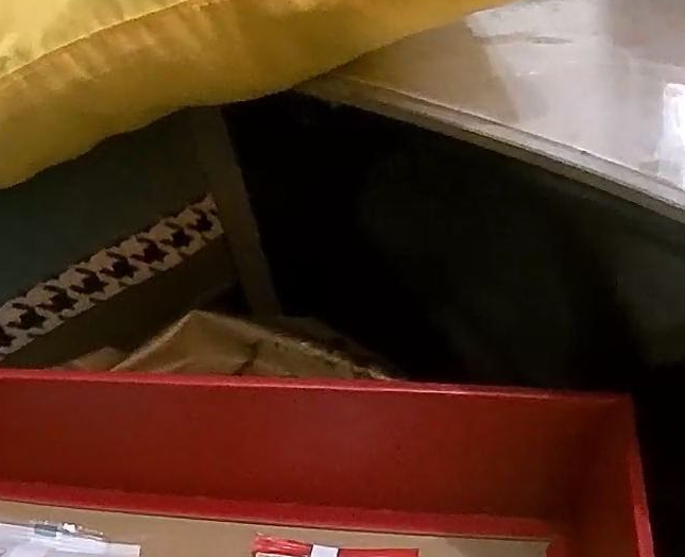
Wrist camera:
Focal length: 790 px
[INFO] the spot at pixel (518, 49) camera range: 0.28 m
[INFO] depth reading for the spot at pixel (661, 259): 0.21 m
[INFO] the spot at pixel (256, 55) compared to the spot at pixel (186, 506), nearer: the spot at pixel (256, 55)
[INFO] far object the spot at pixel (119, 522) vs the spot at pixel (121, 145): the spot at pixel (121, 145)
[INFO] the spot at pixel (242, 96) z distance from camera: 0.26 m
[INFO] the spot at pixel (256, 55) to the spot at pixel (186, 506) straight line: 0.18 m
